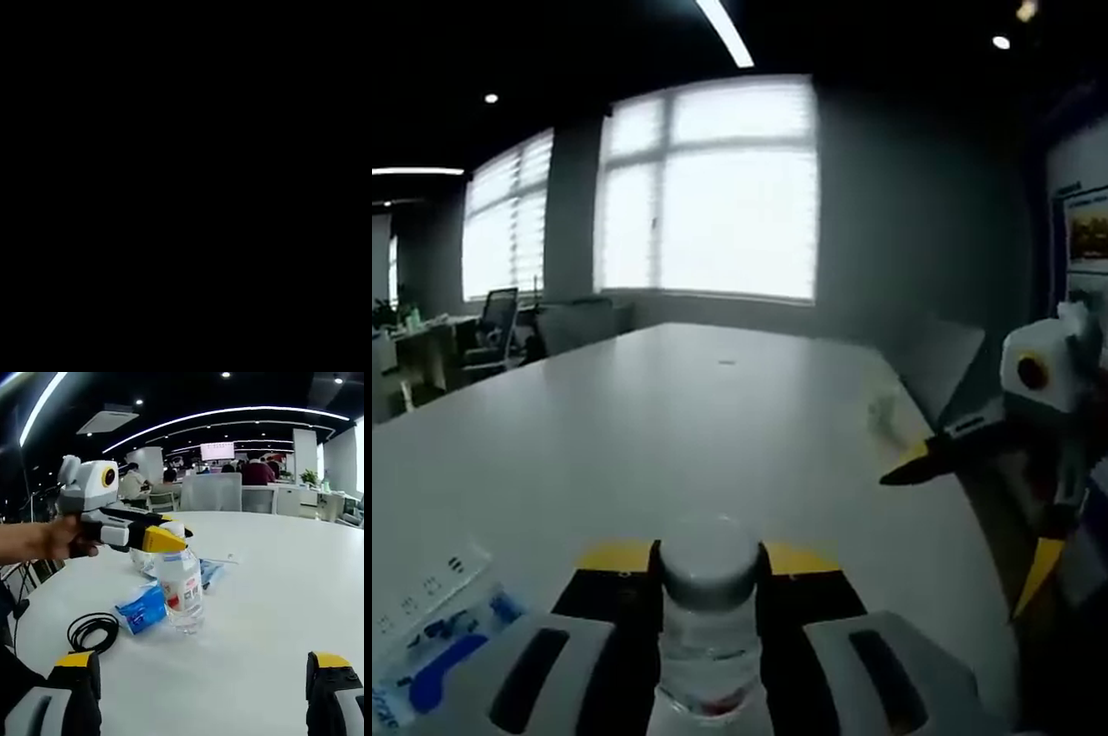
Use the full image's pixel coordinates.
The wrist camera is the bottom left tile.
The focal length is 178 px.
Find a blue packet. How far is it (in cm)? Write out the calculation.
Pixel: (140, 609)
Endpoints: (138, 598), (154, 624)
Size in the image = sqrt((154 - 138)**2 + (624 - 598)**2) = 31 px
Actual size ~ 6.1 cm
Depth = focal length * actual size / size in the image = 178 * 6.1 / 31 = 35.0 cm
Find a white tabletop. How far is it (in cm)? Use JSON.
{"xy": [293, 598], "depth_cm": 35.3}
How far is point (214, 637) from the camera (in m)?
0.299
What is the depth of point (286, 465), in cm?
426.2
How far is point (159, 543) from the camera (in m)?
0.189
